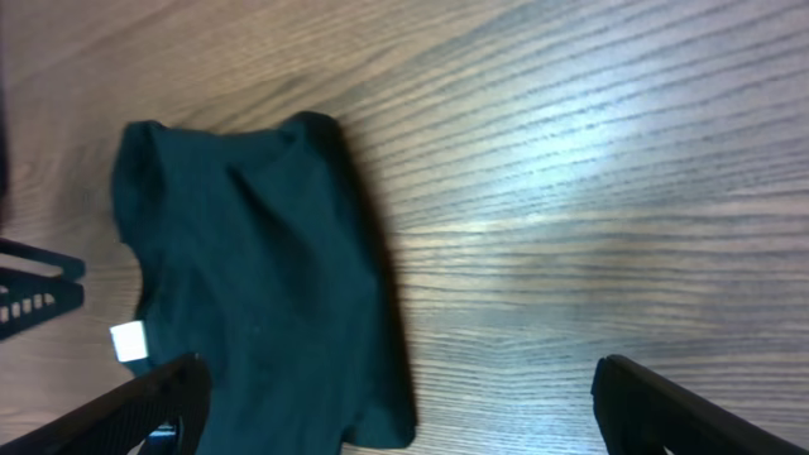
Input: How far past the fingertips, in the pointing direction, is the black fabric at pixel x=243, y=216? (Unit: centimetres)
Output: 18.9
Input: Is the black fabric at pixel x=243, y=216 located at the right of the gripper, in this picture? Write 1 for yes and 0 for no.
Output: 0
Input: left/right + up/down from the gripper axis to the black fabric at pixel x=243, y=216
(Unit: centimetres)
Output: 11.1 left, 4.2 down
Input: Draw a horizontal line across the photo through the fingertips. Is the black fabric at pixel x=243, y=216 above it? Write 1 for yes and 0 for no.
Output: 1
